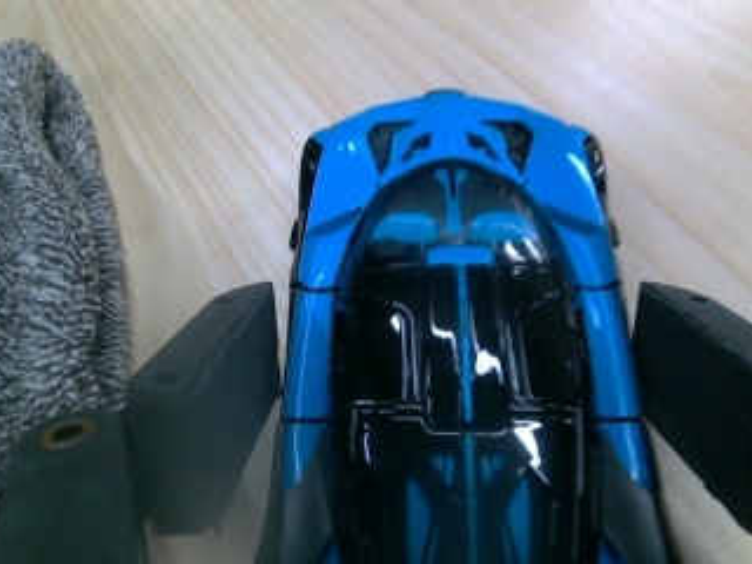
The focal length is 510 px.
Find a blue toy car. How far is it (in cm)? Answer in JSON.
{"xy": [464, 454], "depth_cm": 6.7}
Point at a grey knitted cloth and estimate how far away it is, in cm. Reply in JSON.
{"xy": [17, 287], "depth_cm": 10.3}
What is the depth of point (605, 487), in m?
0.069
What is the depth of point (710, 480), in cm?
7.1
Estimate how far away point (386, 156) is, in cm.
11.3
